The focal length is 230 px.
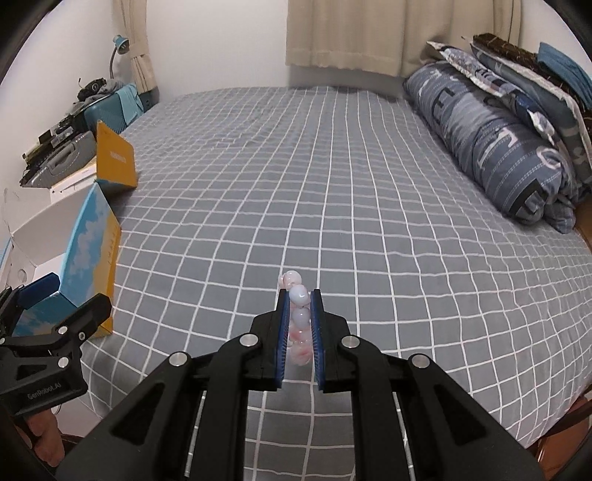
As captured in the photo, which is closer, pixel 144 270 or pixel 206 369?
pixel 206 369

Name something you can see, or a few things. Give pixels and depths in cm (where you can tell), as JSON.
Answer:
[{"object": "pink bead bracelet", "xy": [299, 321]}, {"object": "grid-checked bedsheet", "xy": [333, 184], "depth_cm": 46.2}]

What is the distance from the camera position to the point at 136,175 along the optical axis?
0.513 metres

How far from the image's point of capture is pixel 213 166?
0.523m

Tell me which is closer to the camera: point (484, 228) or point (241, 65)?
point (484, 228)

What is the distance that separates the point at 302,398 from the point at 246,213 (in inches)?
11.87

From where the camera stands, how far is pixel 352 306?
0.268 m

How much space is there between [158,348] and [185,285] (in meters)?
0.098

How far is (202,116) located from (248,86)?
14.23 inches

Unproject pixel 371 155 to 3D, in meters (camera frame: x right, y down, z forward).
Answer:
(0.189, -0.233, 0.577)

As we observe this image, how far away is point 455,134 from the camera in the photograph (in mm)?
540

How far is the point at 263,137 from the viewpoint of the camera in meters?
0.648

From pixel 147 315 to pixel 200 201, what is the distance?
0.804 feet

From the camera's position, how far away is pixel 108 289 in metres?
0.253

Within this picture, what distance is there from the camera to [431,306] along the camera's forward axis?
26.1cm

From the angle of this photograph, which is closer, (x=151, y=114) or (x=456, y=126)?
(x=456, y=126)

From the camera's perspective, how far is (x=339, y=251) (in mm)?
328

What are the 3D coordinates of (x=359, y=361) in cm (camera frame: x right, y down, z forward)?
(1.9, 4.0, 6.6)
